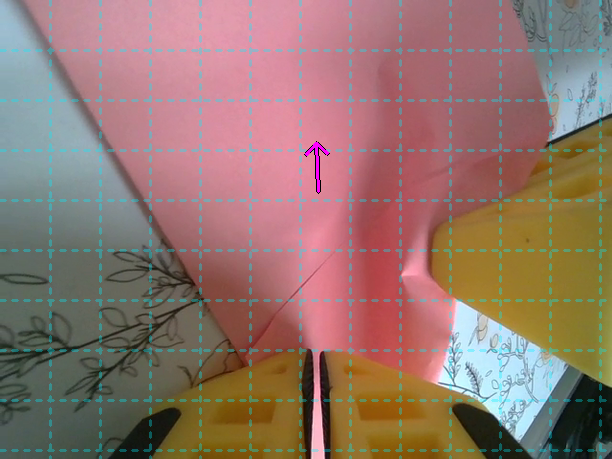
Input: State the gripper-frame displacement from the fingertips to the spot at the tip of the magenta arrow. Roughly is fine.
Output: 0 centimeters left / 5 centimeters up / 2 centimeters forward.
